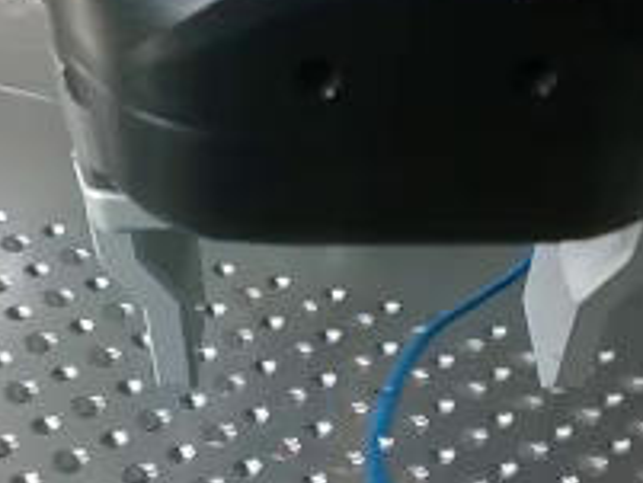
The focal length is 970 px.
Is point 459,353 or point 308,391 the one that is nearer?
point 308,391

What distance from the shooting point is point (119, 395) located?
0.956 ft

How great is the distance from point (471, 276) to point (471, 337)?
0.104ft

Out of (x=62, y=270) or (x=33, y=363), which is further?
(x=62, y=270)

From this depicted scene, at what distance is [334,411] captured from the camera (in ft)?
0.999

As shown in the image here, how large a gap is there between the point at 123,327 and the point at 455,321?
11.7 cm

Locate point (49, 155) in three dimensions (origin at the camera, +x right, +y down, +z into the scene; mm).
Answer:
(-101, -32, 363)

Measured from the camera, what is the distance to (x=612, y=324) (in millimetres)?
364

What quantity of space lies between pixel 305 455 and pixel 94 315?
3.26 inches

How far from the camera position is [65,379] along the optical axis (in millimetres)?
291

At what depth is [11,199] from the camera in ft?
1.119

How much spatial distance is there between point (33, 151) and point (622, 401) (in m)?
0.230

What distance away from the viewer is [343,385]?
31.3 centimetres

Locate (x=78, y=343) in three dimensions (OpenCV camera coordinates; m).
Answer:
(-0.076, 0.032, 0.302)

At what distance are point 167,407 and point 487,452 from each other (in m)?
0.102

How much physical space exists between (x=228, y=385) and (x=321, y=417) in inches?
1.22

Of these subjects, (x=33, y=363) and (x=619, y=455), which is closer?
(x=33, y=363)

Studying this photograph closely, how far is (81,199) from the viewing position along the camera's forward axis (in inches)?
13.75

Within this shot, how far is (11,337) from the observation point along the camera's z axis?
298 mm

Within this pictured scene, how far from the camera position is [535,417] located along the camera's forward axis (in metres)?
0.322

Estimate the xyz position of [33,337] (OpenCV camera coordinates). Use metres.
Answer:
(-0.090, 0.030, 0.301)
